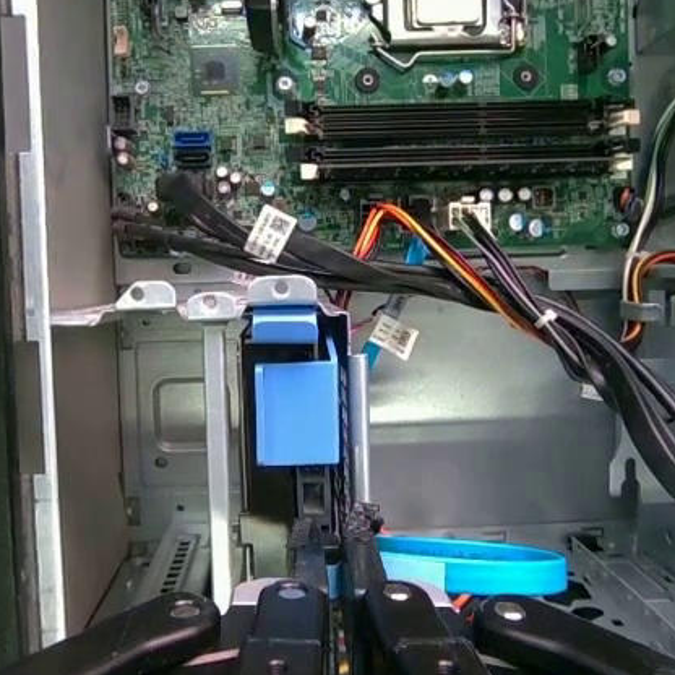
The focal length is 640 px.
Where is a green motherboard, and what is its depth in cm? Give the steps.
Position in the image: (189, 72)
Endpoints: (112, 74), (628, 74)
Size in pixels = 628 - 112 = 516 px
True size ~ 24.2 cm
Depth = focal length * true size / size in pixels = 640 * 24.2 / 516 = 30.0 cm
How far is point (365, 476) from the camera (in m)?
0.183
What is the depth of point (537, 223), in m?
0.297
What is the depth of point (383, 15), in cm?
29.8
